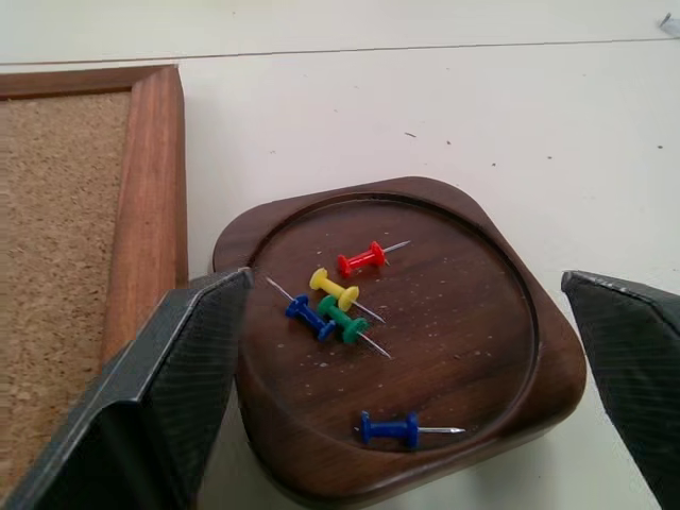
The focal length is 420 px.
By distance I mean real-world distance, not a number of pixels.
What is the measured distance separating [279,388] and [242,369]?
0.011 meters

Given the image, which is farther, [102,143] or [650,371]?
[102,143]

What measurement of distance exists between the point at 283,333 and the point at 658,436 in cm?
8.4

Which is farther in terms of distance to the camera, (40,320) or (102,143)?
(102,143)

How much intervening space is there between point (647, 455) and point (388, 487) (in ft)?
0.168

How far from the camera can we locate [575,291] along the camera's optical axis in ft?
0.310

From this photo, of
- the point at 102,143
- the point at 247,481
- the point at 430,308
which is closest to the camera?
the point at 247,481

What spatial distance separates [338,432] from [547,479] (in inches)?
2.19

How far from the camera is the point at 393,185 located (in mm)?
159

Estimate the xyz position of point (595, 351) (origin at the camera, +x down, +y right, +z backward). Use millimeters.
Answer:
(21, 56, -88)

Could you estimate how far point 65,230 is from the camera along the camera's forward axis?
0.131 metres

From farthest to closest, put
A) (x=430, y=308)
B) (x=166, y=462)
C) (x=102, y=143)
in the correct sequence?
(x=102, y=143)
(x=430, y=308)
(x=166, y=462)

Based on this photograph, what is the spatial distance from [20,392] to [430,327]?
0.353 feet

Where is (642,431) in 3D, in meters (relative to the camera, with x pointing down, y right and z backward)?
(0.032, 0.055, -0.073)

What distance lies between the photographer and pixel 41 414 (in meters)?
0.097

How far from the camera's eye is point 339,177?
0.176m

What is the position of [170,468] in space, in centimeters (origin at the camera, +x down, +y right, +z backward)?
(3.2, -2.5, -6.2)

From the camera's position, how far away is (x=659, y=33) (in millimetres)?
313

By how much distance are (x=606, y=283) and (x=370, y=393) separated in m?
0.060

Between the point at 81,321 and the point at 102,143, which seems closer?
the point at 81,321

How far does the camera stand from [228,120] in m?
0.195

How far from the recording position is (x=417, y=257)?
139mm

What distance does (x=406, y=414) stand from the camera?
0.105 meters
